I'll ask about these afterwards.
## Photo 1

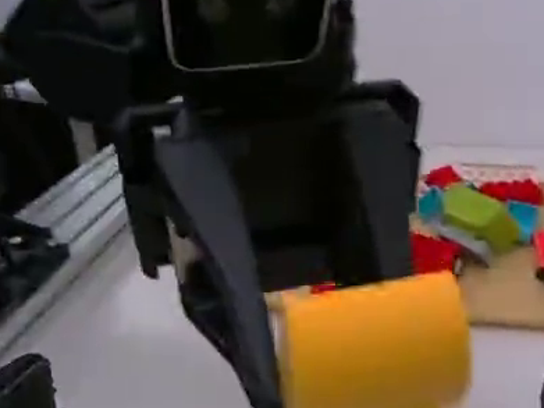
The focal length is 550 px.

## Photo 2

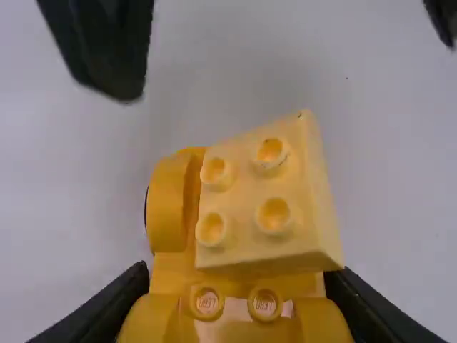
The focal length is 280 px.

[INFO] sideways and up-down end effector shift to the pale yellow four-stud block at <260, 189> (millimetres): right by 6; up by 39
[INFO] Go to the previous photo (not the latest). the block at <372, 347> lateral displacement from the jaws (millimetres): right by 15
